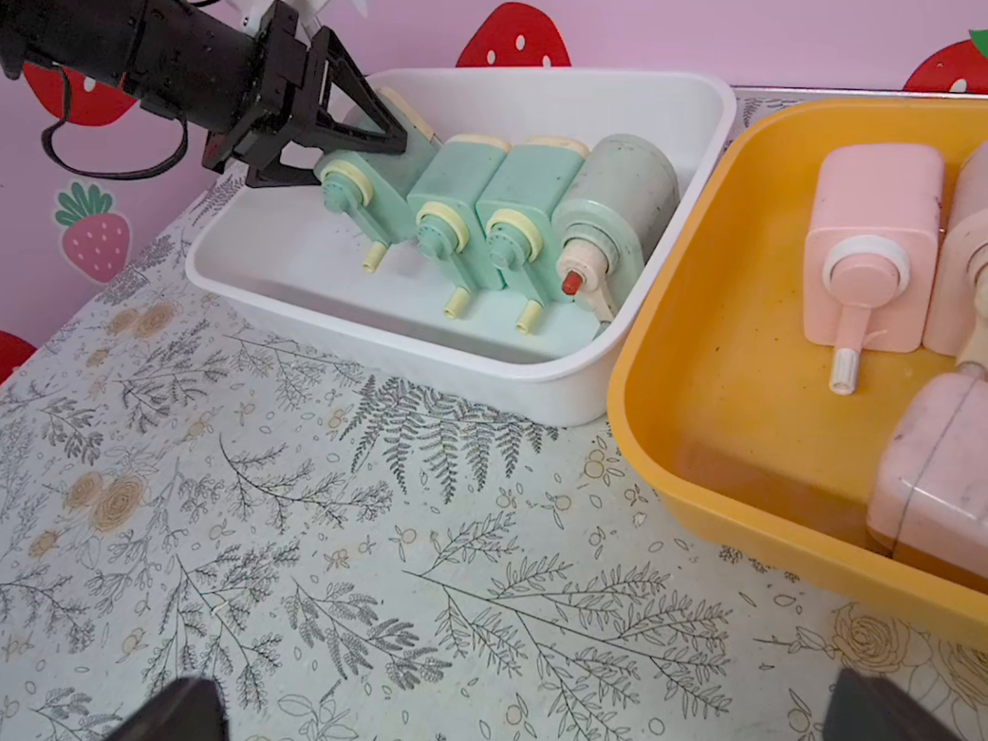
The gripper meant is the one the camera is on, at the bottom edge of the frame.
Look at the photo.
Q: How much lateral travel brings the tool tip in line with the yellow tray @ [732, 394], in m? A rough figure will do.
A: right: 0.11 m
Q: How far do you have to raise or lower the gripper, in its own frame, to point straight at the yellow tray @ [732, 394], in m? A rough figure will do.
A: down: 0.08 m
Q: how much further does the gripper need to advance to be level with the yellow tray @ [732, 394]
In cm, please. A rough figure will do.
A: 24 cm
